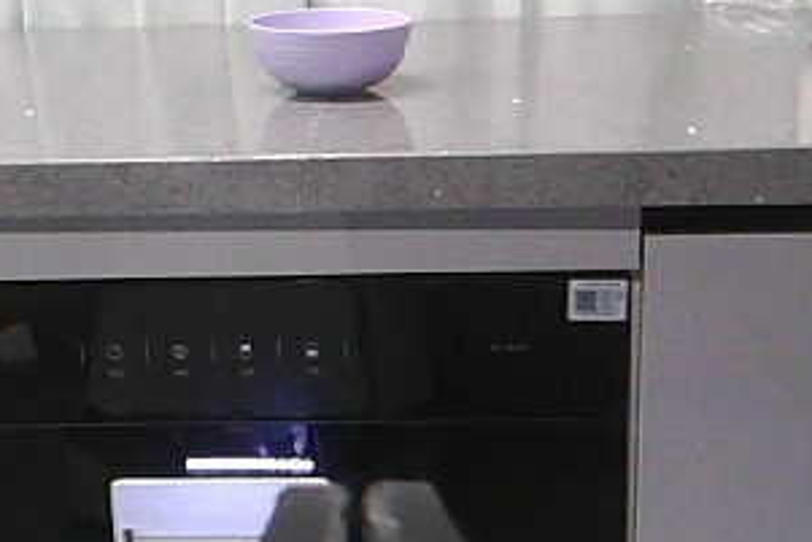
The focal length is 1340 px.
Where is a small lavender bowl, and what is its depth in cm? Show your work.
Location: (316, 49)
Endpoints: (257, 52), (403, 52)
Apparent size = 403 − 257 = 146 px
Real size ≈ 11.4 cm
Depth = focal length × real size / apparent size = 1340 × 11.4 / 146 = 104.6 cm
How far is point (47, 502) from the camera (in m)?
0.991
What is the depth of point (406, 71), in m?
1.166
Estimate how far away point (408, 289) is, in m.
0.921
